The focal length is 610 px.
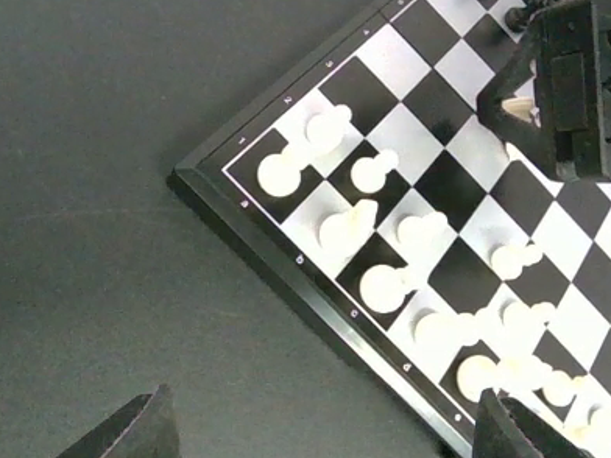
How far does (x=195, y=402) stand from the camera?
0.765 feet

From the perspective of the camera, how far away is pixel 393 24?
0.310 m

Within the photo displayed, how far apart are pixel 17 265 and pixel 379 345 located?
14.2cm

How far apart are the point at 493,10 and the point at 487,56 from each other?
0.116ft

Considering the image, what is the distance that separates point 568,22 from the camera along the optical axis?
0.679ft

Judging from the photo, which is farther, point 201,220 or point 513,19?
point 513,19

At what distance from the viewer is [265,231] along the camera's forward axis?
0.248 metres

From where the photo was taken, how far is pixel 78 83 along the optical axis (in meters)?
0.251

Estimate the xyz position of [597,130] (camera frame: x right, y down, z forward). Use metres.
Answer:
(0.099, -0.033, 0.202)

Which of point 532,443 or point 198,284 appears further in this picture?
point 198,284

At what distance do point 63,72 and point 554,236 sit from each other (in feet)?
0.801

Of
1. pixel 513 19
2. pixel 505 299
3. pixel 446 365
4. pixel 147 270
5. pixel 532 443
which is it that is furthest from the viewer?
pixel 513 19

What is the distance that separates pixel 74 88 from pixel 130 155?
0.116 feet

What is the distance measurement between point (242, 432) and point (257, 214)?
85mm

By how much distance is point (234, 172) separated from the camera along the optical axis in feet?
0.820

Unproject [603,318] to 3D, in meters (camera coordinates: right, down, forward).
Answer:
(0.153, 0.046, 0.307)

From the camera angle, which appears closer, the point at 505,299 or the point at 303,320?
the point at 303,320

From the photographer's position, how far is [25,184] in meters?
0.232

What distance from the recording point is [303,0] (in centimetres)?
31.0

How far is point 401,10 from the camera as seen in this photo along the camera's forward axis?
1.033 ft

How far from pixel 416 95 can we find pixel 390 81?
1.6 centimetres

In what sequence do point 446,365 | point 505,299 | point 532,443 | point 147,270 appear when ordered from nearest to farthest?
point 532,443 < point 147,270 < point 446,365 < point 505,299

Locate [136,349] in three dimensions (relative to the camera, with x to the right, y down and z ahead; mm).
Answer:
(-63, 45, 230)
